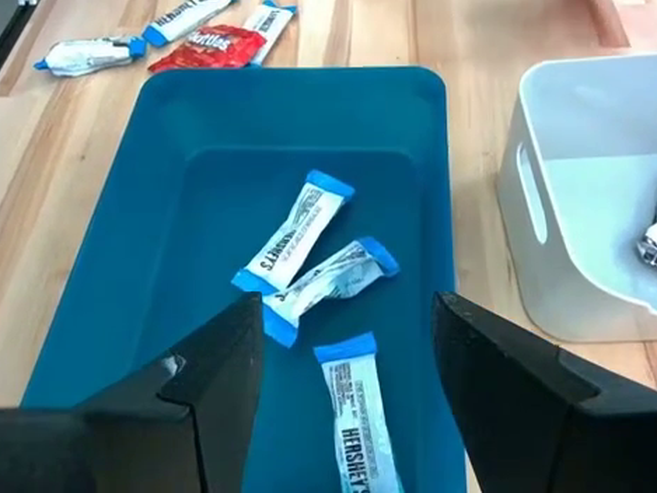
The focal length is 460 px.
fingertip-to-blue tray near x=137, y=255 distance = 20.1 cm
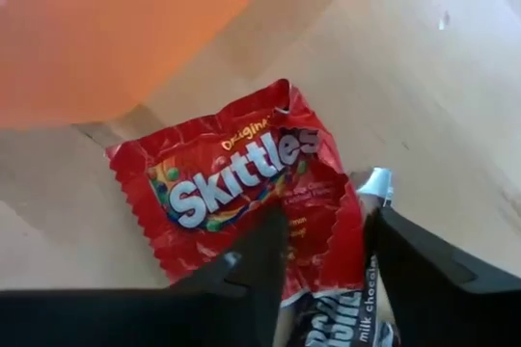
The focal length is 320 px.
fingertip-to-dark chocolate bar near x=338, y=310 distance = 2.8 cm
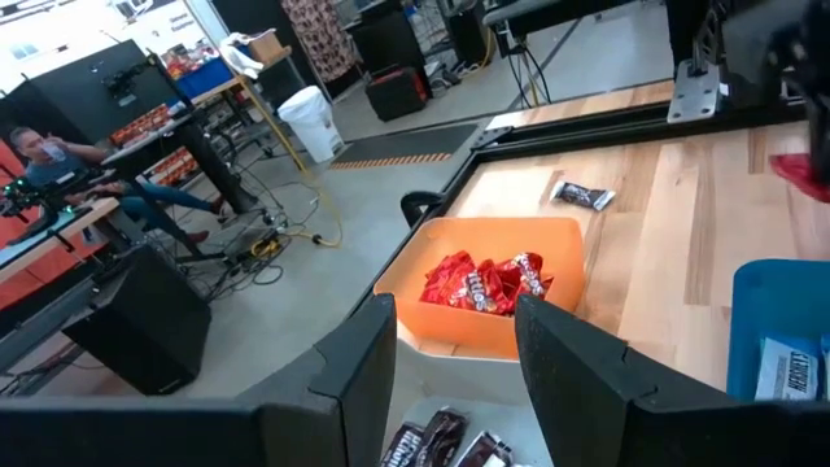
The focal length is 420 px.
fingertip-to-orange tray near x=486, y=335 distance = 25.6 cm
